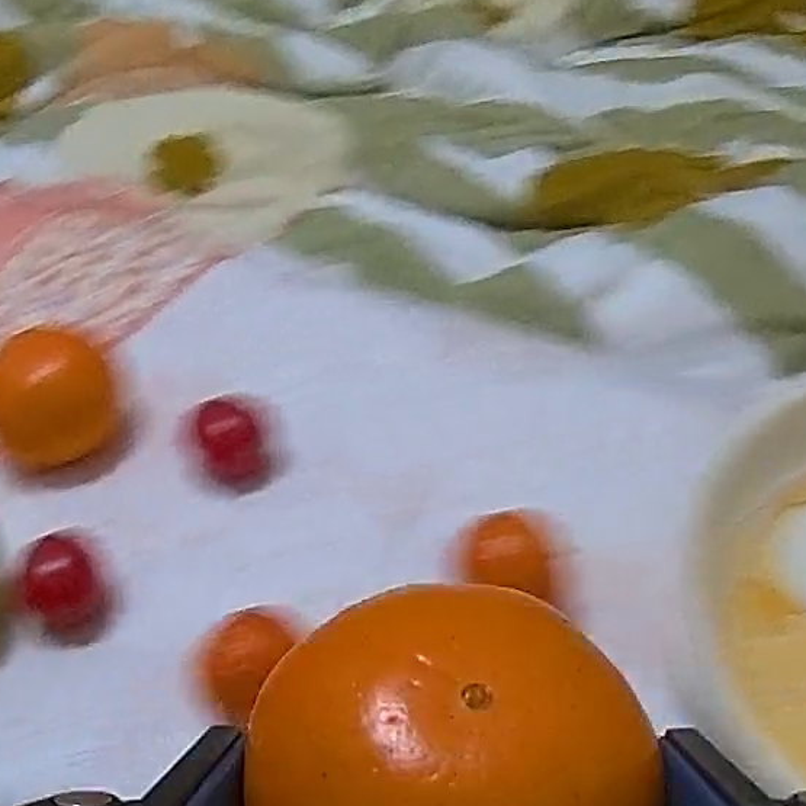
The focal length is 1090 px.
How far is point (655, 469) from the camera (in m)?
0.373
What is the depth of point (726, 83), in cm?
94.9
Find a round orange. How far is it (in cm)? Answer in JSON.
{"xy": [450, 767], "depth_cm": 11.6}
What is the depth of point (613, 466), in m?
0.377
